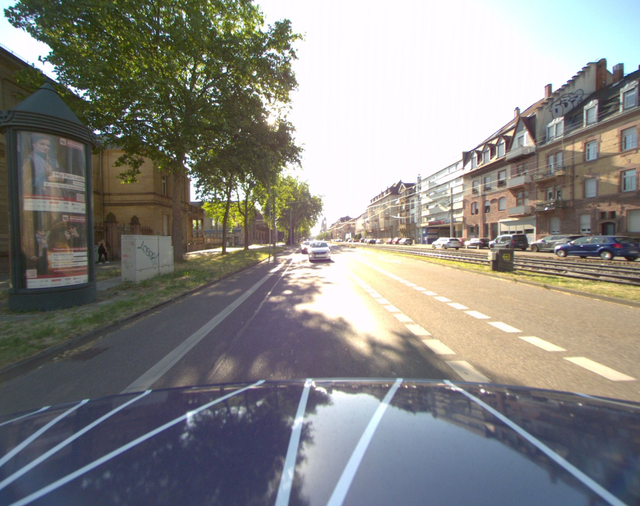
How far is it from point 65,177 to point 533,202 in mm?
41051

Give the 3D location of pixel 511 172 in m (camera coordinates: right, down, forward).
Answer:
(24.82, -10.47, 35.70)

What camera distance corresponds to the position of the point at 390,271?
13.4 metres

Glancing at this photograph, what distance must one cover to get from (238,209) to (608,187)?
127 ft

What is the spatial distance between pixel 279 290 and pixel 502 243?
30.7 metres

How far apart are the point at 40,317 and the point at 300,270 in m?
10.6

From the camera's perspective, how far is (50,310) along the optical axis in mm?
5675

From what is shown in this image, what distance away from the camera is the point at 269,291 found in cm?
891

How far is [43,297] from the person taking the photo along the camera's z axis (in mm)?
5609

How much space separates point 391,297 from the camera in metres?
7.56

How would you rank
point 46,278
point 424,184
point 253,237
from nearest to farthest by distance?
1. point 46,278
2. point 424,184
3. point 253,237

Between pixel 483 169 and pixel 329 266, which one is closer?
pixel 329 266

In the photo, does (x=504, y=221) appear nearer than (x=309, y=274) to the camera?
No

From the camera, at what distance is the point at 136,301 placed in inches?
271

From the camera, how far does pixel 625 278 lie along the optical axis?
10.5 metres

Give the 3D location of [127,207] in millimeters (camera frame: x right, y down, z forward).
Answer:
(-17056, -3979, 22826)

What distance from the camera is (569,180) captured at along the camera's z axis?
2795 centimetres

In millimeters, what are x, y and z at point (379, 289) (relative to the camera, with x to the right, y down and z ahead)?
(1904, 1179, 8809)

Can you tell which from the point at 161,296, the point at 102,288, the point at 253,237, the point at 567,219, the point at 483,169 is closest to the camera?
the point at 161,296

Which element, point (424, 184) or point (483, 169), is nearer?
point (483, 169)

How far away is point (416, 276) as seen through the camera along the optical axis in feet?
37.2

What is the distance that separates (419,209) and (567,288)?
188 feet

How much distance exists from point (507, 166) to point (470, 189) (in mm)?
8486
